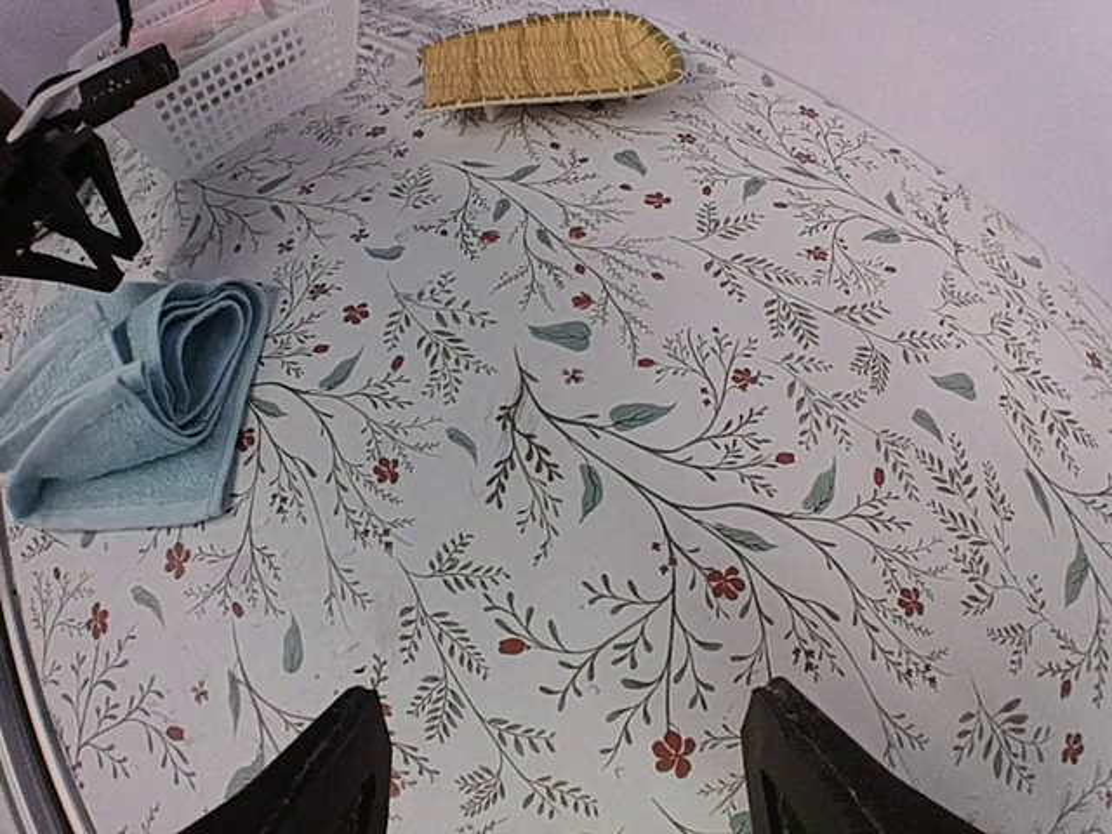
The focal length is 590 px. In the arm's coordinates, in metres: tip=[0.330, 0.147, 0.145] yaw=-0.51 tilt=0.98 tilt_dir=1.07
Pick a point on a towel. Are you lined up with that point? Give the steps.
Towel: at (122, 403)
Spot straight below the gripper: (574, 725)
Gap right in the picture ≈ -0.217 m
Gap up in the picture ≈ 0.126 m
Picture right, in the arm's axes = (cos(yaw), sin(yaw)) = (cos(-0.51), sin(-0.51)) = (0.873, -0.488)
Picture up, in the arm's axes = (-sin(yaw), cos(yaw)) = (0.488, 0.873)
Move = gap right × picture right + gap up × picture up = -0.217 × (0.873, -0.488) + 0.126 × (0.488, 0.873) = (-0.128, 0.216) m
New position = tip + move = (0.330, 0.147) + (-0.128, 0.216) = (0.202, 0.363) m
Length of the move = √((-0.128)² + 0.216²) = 0.251 m
Lined up (within 0.02 m)? 0.251 ≥ 0.02, so no
